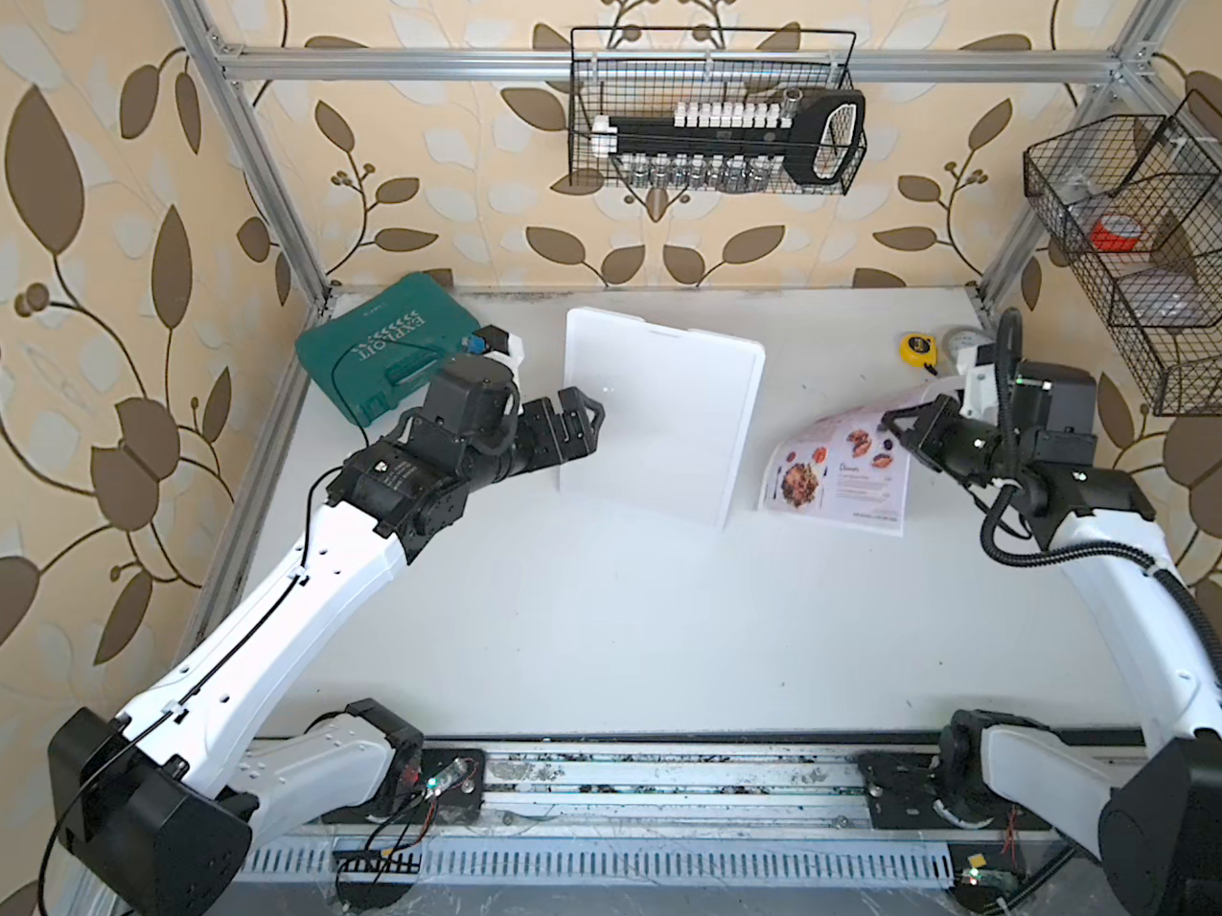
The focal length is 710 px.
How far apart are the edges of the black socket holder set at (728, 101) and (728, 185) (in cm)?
10.4
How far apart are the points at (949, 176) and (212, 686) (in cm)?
112.0
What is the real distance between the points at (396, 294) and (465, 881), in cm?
81.7
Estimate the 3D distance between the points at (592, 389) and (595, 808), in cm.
47.1
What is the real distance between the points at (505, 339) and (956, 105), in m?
0.73
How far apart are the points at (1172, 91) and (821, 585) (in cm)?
74.9
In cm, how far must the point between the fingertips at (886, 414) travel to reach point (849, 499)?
10.8
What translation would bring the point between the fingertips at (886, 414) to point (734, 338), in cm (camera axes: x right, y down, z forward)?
-18.4, -8.6, -4.6
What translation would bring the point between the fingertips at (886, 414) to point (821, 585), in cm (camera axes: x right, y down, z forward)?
-6.1, 21.4, 4.7
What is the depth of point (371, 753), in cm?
62.1
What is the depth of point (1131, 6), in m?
0.89
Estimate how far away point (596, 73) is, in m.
0.93
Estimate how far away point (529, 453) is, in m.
0.66
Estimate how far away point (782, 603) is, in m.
0.90
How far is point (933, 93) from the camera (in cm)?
98.2
